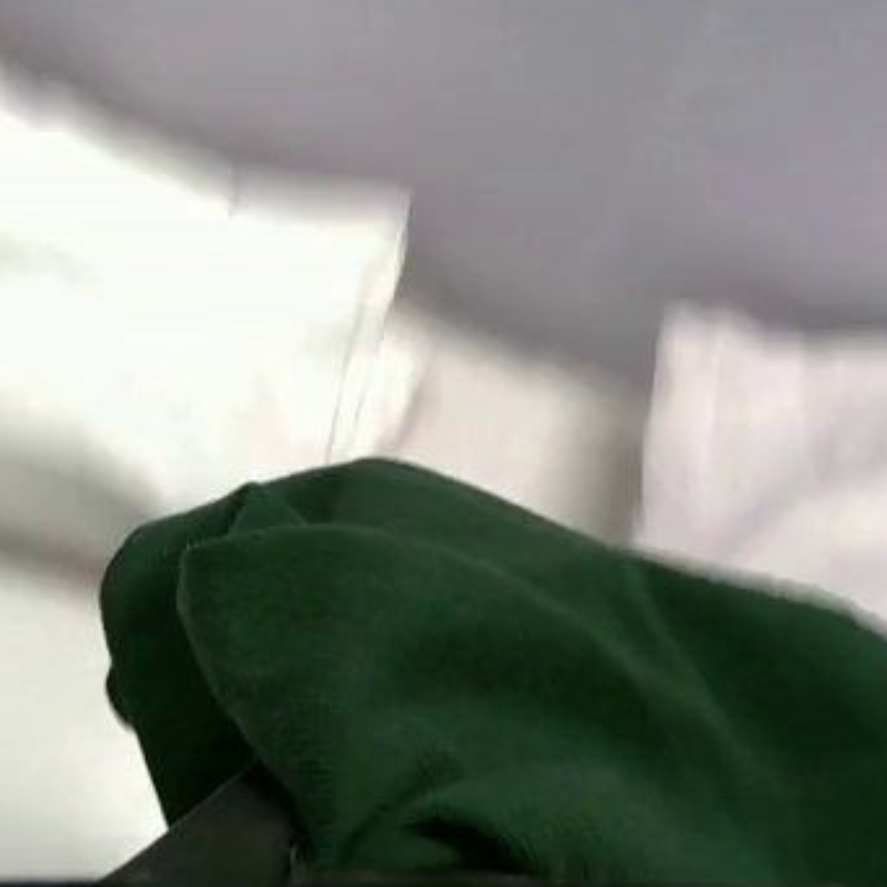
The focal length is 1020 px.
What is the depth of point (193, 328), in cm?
49.0
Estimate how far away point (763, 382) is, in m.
0.625
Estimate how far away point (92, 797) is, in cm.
48.0
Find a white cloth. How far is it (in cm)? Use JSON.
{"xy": [79, 328], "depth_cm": 47.0}
